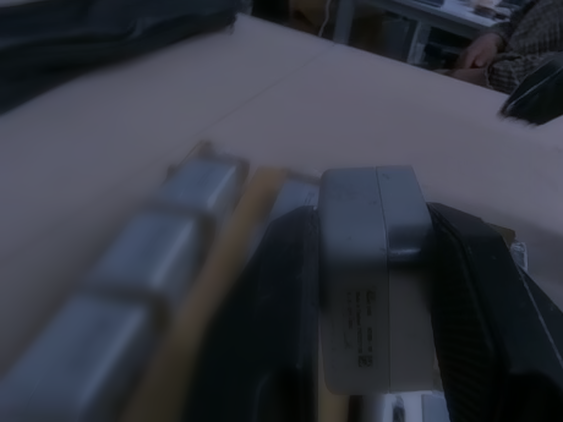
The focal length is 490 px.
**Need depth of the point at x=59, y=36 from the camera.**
370mm

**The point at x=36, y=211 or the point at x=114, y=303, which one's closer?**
the point at x=114, y=303

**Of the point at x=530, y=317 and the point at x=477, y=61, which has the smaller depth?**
the point at x=530, y=317

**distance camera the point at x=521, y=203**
343mm

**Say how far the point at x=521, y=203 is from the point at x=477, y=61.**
697mm

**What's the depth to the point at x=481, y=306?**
63mm

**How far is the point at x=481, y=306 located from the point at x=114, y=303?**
120mm

